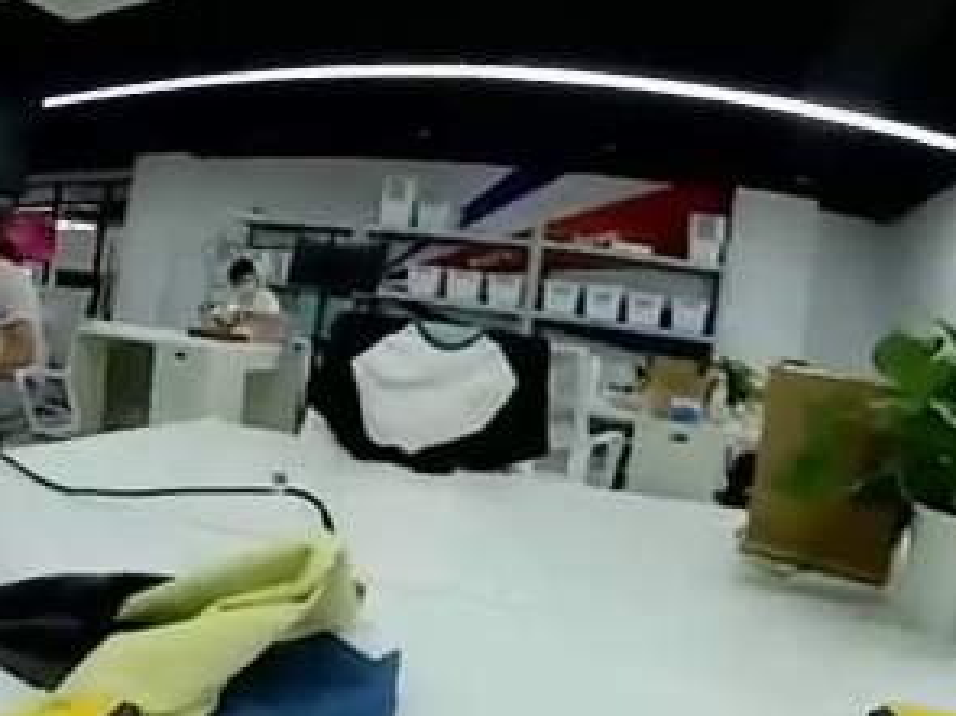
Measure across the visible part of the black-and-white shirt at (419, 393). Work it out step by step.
True size ~ 46.3 cm
Edges: (311, 376), (545, 414)
Apparent size = sqrt((545 - 311)**2 + (414 - 376)**2) = 237 px
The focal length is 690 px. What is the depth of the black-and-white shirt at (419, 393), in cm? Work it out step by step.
Distance from the camera = focal length * true size / apparent size = 690 * 46.3 / 237 = 134.8 cm
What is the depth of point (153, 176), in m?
5.958
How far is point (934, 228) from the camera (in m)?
4.027
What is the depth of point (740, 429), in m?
3.025
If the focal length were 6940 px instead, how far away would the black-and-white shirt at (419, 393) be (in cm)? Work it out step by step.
Distance from the camera = focal length * true size / apparent size = 6940 * 46.3 / 237 = 1355.8 cm
